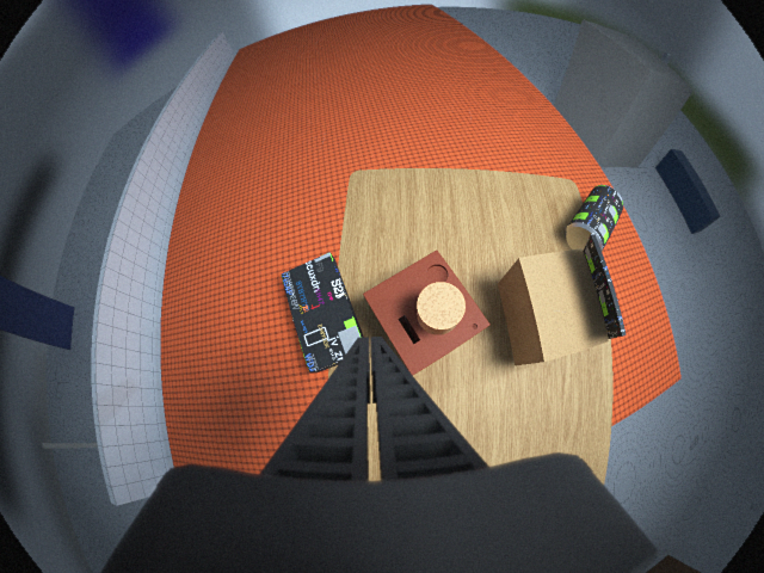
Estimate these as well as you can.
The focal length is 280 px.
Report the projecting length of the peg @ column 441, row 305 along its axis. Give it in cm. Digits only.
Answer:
3.8
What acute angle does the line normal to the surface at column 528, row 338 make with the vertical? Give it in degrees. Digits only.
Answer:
90
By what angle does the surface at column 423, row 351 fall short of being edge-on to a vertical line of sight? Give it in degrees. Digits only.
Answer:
90
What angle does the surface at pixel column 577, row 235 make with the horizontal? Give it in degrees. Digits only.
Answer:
90
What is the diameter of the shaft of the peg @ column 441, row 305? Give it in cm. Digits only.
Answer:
4.7
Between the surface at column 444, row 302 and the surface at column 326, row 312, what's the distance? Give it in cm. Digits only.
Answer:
15.6
